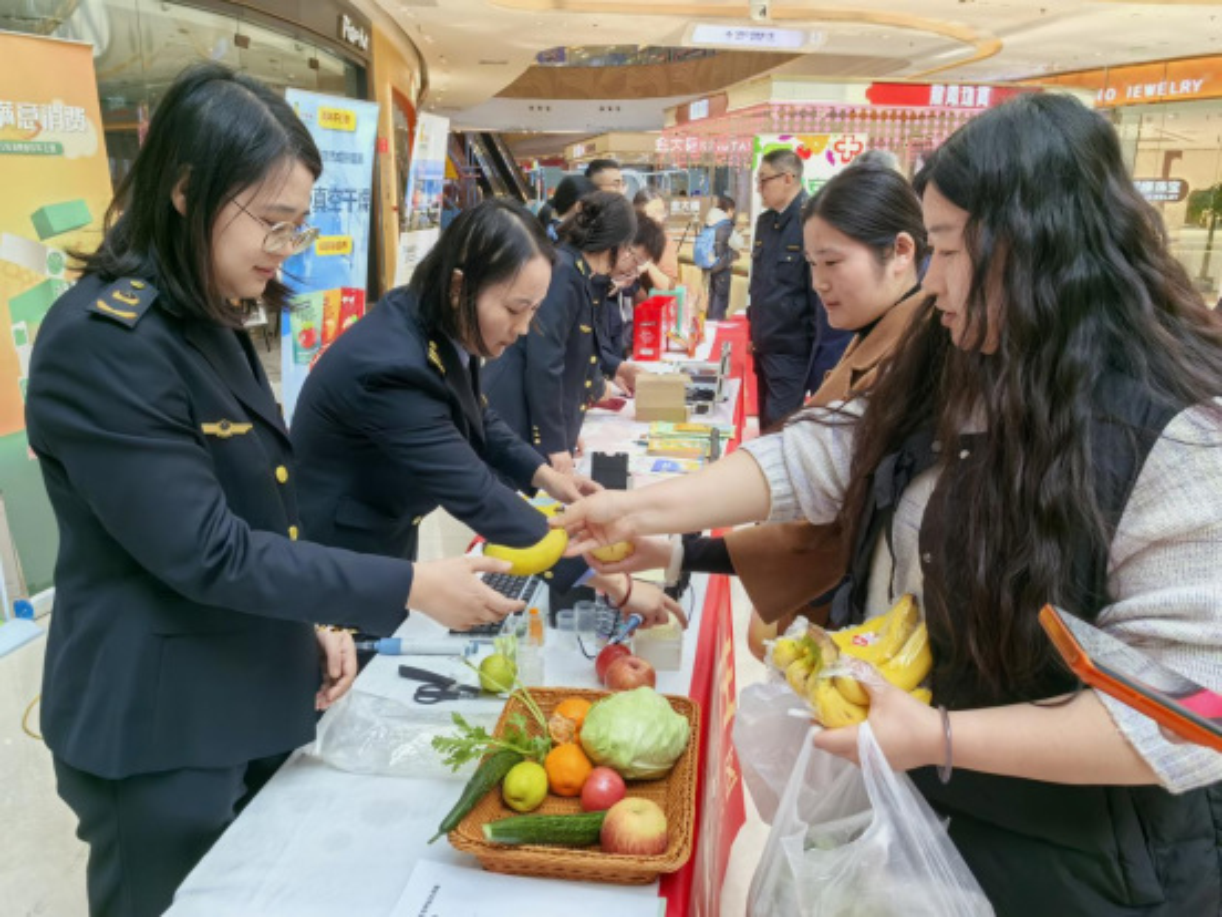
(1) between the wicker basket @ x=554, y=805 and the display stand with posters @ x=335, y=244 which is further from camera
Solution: display stand with posters
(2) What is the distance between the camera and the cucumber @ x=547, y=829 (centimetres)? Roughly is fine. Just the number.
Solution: 172
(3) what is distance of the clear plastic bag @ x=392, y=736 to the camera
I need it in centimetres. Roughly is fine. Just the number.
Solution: 207
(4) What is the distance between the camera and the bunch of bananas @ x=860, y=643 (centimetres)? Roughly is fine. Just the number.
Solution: 171
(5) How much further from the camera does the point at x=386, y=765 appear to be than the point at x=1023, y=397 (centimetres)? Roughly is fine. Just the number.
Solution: 44
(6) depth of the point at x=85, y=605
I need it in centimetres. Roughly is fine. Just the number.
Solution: 180
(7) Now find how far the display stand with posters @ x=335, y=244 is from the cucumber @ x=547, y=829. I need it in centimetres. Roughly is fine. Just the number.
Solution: 362
